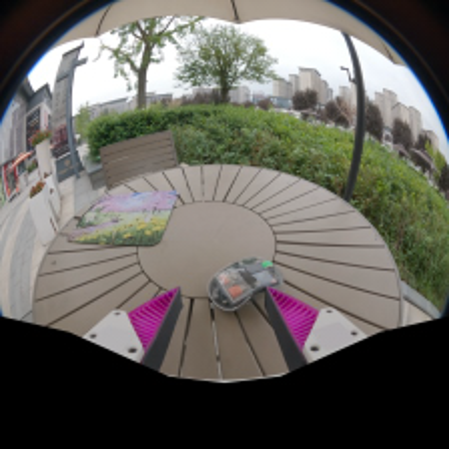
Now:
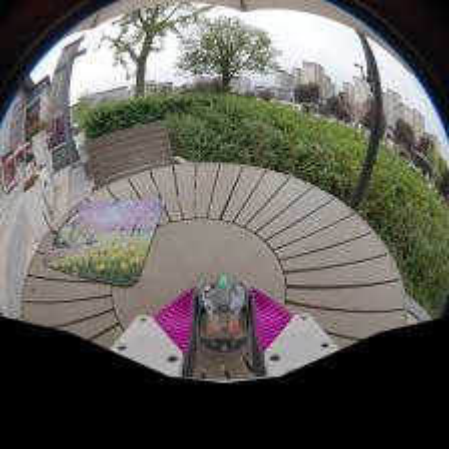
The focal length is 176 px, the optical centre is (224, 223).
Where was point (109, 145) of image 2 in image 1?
[120, 152]
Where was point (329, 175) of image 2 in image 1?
[324, 176]
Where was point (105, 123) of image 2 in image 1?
[109, 134]
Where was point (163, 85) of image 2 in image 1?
[163, 97]
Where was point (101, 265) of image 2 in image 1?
[127, 234]
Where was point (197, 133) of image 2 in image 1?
[199, 143]
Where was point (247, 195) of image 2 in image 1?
[244, 186]
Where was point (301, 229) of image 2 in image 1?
[288, 207]
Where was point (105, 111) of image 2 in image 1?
[109, 122]
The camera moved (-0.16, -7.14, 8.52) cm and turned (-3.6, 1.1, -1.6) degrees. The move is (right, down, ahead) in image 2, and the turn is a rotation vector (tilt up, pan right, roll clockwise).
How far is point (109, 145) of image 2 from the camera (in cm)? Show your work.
Match in image 1: (120, 152)
Lens distortion: too large to triangulate
Depth ≈ 73.5 cm
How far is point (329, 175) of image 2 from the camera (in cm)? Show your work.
Match in image 1: (324, 176)
Lens distortion: too large to triangulate
Depth ≈ 124.0 cm
